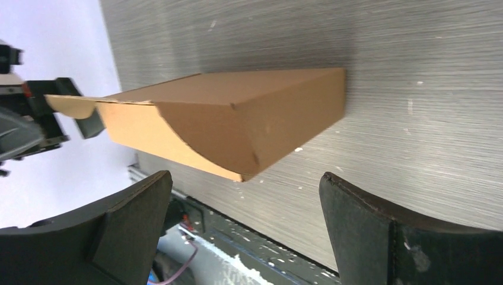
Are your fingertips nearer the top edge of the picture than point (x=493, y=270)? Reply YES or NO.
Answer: YES.
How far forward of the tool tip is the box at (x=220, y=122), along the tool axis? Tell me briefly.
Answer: Around 1.4 inches forward.
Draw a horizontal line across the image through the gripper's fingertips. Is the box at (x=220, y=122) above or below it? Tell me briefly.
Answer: In the image, the box at (x=220, y=122) is above the gripper's fingertips.
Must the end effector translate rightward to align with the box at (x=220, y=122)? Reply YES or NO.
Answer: NO.
